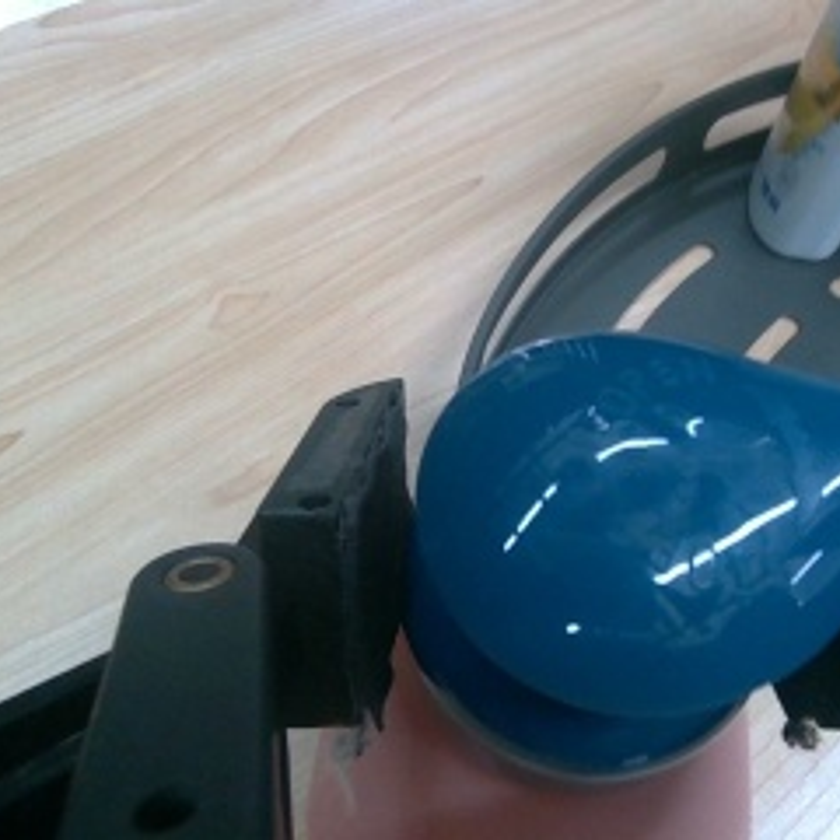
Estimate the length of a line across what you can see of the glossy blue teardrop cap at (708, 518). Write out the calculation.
Real span ≈ 3.7 cm
Edge pixels: (666, 714), (742, 361)
Span in the image = √((742 - 666)² + (714 - 361)²) = 361 px
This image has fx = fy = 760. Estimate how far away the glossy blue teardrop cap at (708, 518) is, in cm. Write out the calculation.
Depth = focal length × real span / span in the image = 760 × 3.7 / 361 = 7.8 cm
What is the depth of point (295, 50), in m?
0.321
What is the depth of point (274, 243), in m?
0.265
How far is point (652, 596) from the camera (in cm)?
6.9
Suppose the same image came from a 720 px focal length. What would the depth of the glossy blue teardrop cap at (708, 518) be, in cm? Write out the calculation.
Depth = focal length × real span / span in the image = 720 × 3.7 / 361 = 7.4 cm
